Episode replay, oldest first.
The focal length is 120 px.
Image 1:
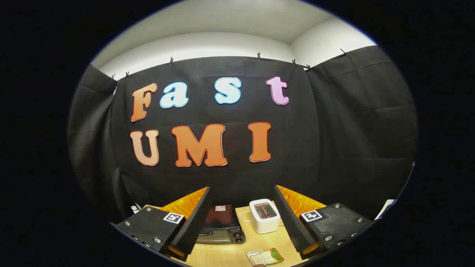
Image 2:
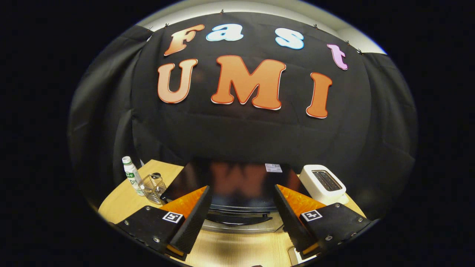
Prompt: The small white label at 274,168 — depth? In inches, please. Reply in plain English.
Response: 13.0 inches from the camera.

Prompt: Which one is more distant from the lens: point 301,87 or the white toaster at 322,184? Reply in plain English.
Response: Point 301,87 is the more distant one.

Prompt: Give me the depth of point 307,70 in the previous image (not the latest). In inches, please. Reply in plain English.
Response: I'd estimate 36.1 inches.

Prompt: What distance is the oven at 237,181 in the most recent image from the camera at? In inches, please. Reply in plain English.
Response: Looks like 10.3 inches.

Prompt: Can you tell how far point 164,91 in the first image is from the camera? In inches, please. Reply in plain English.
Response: Approximately 28.2 inches.

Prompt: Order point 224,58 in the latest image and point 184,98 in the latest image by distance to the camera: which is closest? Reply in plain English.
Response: Point 224,58 in the latest image is the nearer one.

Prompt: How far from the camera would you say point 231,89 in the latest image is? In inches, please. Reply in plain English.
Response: Maybe 21.8 inches.

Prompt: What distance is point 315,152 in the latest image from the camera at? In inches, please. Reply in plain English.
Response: The depth is 25.1 inches.

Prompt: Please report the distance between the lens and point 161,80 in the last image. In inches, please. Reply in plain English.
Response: Around 21.4 inches.

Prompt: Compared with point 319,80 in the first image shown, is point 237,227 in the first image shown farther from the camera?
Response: no

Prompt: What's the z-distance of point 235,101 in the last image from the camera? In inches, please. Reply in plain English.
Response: I'd estimate 22.5 inches.

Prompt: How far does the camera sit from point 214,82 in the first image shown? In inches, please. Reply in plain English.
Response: 30.7 inches, roughly.

